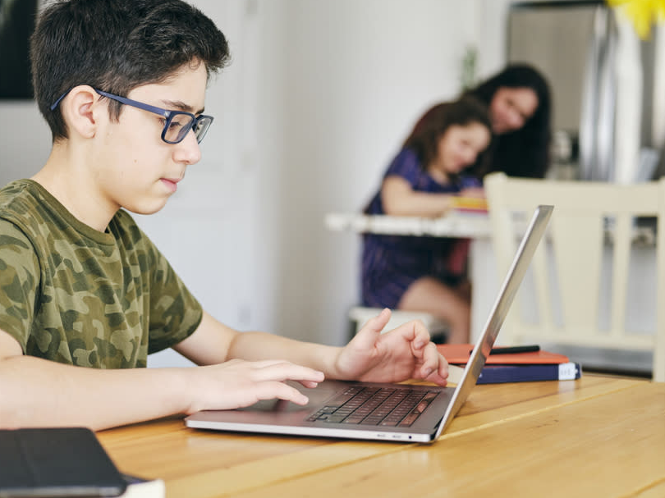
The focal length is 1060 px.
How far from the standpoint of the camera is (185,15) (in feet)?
4.48

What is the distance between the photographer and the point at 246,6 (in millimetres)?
5312

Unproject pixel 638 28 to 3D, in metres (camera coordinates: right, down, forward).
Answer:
(0.15, -0.11, 0.53)

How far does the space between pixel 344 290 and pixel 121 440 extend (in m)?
5.20

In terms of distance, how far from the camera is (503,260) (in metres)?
2.64

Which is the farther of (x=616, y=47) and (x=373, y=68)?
(x=373, y=68)

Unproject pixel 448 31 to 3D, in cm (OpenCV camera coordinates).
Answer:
(79, -148, 723)

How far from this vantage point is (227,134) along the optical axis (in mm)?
5239

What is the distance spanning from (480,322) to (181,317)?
168 centimetres

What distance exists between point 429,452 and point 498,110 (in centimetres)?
331

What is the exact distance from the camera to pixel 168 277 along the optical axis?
1567 mm

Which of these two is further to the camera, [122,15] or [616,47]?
[616,47]

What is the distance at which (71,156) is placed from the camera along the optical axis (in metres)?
1.36

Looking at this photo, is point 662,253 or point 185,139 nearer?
point 185,139

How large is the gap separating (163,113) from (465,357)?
1.75 ft

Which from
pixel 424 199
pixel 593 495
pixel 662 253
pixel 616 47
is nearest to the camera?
pixel 593 495

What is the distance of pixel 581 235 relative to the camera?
259 centimetres

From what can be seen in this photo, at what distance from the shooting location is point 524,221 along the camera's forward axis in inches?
114

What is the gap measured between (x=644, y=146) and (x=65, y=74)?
12.0 feet

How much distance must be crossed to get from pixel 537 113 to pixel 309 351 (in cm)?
295

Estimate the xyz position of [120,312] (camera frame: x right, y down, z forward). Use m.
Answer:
(-0.28, 0.08, 1.38)

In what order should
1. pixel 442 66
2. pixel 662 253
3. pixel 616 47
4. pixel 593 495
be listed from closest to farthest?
pixel 593 495
pixel 662 253
pixel 616 47
pixel 442 66

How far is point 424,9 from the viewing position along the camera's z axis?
6.90 m
